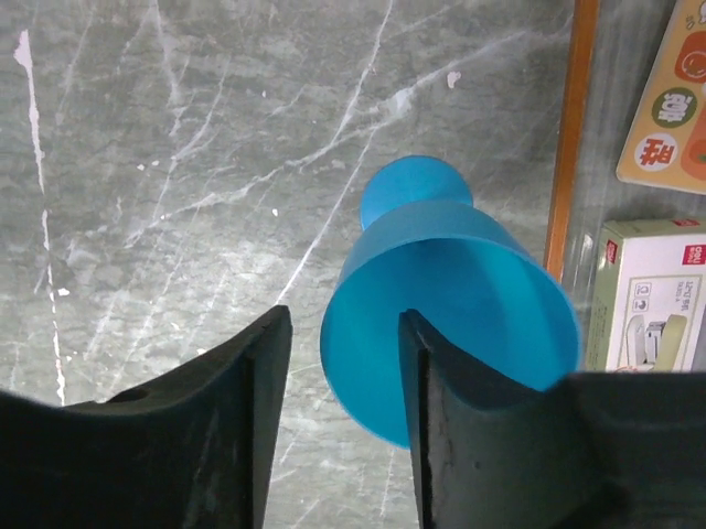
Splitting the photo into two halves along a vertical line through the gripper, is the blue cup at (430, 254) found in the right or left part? Right
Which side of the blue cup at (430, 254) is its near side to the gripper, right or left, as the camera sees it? Left
